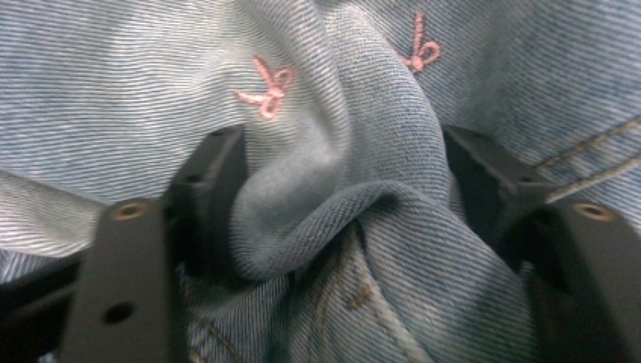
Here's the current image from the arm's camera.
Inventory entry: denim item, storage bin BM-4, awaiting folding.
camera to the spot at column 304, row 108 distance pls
Roughly 10.4 cm from the viewpoint.
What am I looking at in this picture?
It's a close-up of crumpled denim fabric with small pink bow-like stitching, bunched up between two dark gripper fingers.
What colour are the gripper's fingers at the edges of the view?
Black or dark grey
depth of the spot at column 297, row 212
Roughly 9.8 cm from the viewpoint.
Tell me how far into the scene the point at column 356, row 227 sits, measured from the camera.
That's 8.5 cm.
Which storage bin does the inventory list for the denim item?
The inventory lists it in storage bin BM-4.
